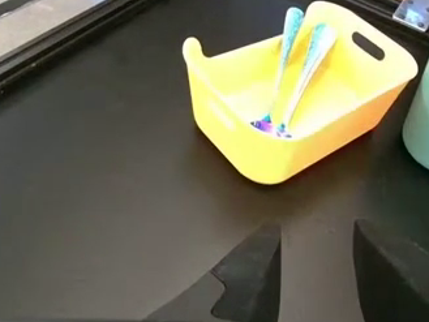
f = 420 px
How far forward, along the gripper's axis, is the yellow tray at x=292, y=99 from the tips of the jaws, in metres? Roughly is fine.
0.32 m
